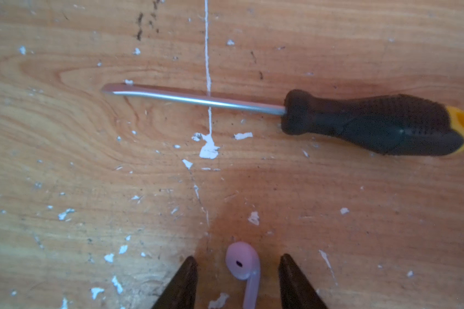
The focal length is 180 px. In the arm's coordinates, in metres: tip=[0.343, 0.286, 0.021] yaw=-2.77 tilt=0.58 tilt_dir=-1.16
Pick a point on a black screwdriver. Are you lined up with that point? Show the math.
Black screwdriver: at (367, 125)
Where the gripper would land: (237, 261)
Error right in the picture ~ 0.060 m
Error up in the picture ~ 0.063 m
Picture right, in the arm's axes = (cos(yaw), sin(yaw)) = (cos(-2.77), sin(-2.77)) = (-0.932, -0.363)
Picture up, in the arm's axes = (-sin(yaw), cos(yaw)) = (0.363, -0.932)
Move = error right * picture right + error up * picture up = 0.060 * (-0.932, -0.363) + 0.063 * (0.363, -0.932) = (-0.033, -0.080) m
Goal = tip + move = (0.343, 0.286) + (-0.033, -0.080) = (0.310, 0.206) m
Length of the move = sqrt((-0.033)**2 + (-0.080)**2) = 0.087 m
Lined up (within 0.02 m)? 0.087 >= 0.02, so no
